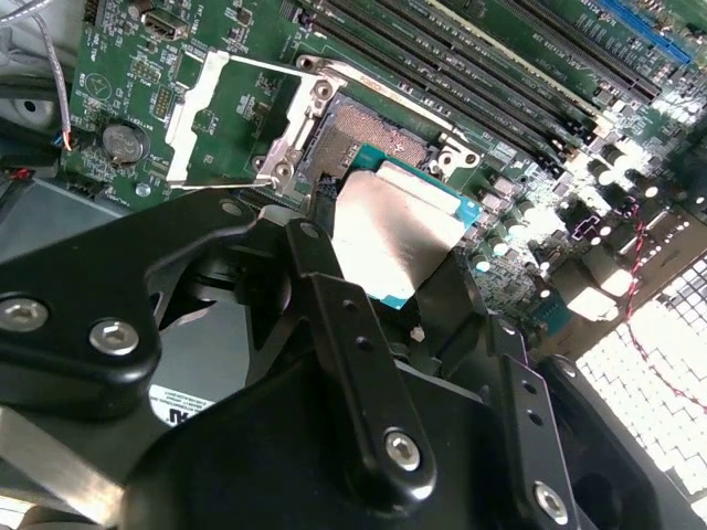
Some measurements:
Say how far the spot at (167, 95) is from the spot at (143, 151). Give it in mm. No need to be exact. 32 millimetres
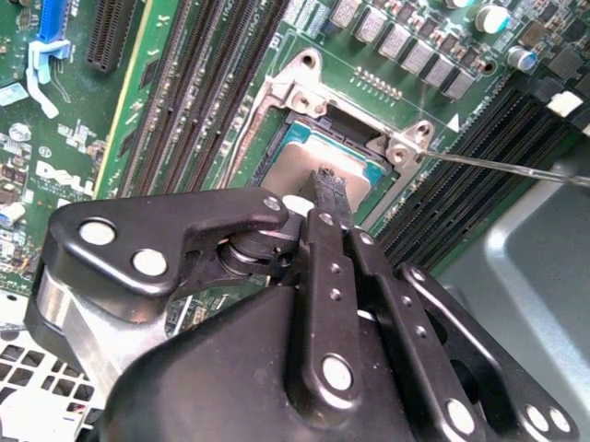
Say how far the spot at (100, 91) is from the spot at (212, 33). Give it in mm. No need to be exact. 52 millimetres
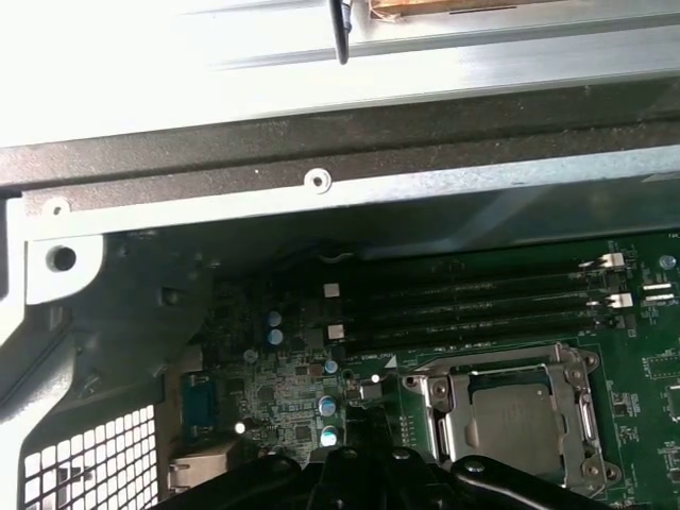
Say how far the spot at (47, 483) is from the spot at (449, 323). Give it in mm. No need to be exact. 176 millimetres
